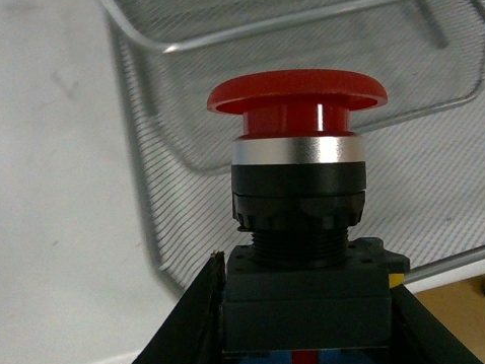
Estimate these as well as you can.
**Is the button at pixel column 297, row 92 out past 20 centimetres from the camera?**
no

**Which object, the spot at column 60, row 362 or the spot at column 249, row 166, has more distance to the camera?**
the spot at column 60, row 362

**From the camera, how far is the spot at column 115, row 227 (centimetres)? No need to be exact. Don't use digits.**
thirty-one centimetres

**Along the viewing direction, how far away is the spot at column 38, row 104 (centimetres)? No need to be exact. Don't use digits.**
thirty-six centimetres

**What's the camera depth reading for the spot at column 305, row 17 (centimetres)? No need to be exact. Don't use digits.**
eighteen centimetres

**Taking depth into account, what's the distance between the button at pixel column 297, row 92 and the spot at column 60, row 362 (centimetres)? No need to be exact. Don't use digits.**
twenty-seven centimetres

